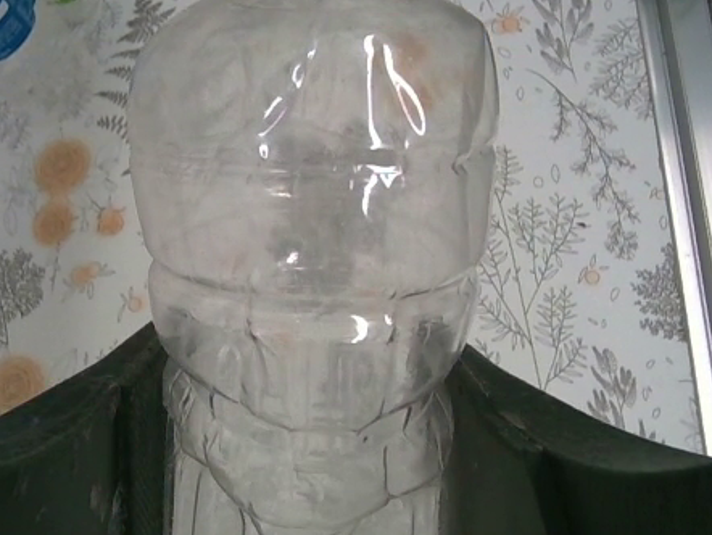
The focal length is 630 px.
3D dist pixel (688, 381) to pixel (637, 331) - 34 millimeters
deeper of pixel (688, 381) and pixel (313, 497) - pixel (688, 381)
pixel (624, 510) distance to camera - 50 millimeters
